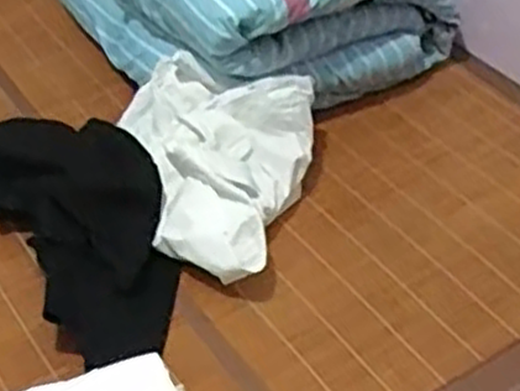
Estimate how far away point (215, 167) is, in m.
1.181
